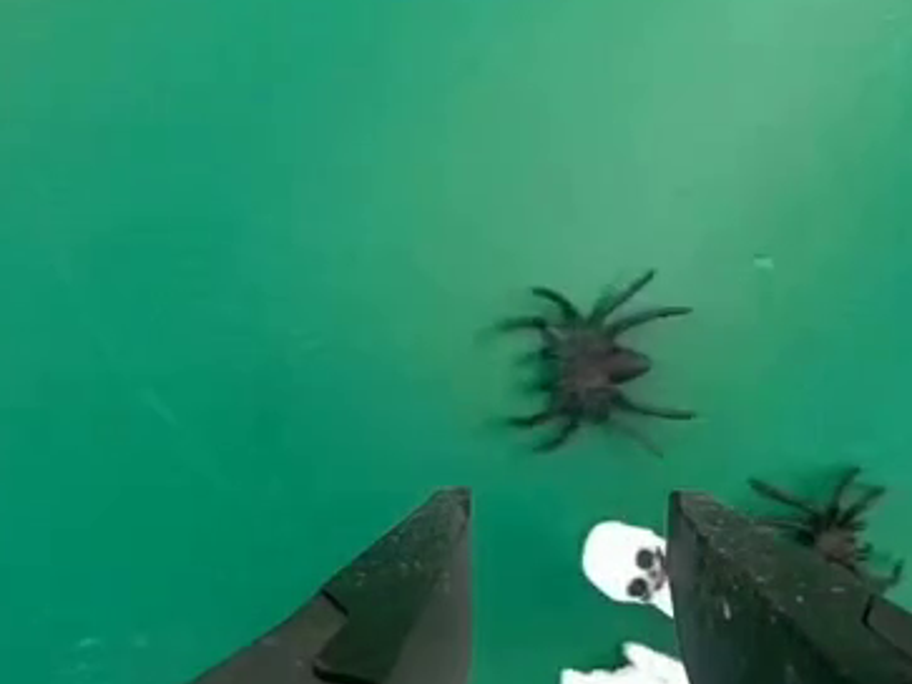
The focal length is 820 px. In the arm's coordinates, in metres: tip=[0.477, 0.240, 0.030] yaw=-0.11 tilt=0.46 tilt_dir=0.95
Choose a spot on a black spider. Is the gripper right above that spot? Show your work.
Black spider: at (584, 360)
Going straight down, the gripper lands at: (530, 508)
Offset right in the image: about 0.009 m
Offset up in the image: about 0.023 m
Image right, in the arm's axes = (cos(yaw), sin(yaw)) = (cos(-0.11), sin(-0.11)) = (0.994, -0.110)
Image up, in the arm's axes = (-sin(yaw), cos(yaw)) = (0.110, 0.994)
Move = offset right * image right + offset up * image up = 0.009 * (0.994, -0.110) + 0.023 * (0.110, 0.994) = (0.011, 0.022) m
Target = tip + move = (0.477, 0.240) + (0.011, 0.022) = (0.488, 0.262) m
Distance to move = sqrt(0.011^2 + 0.022^2) = 0.025 m
Lined up (within 0.02 m)? 0.025 >= 0.02, so no
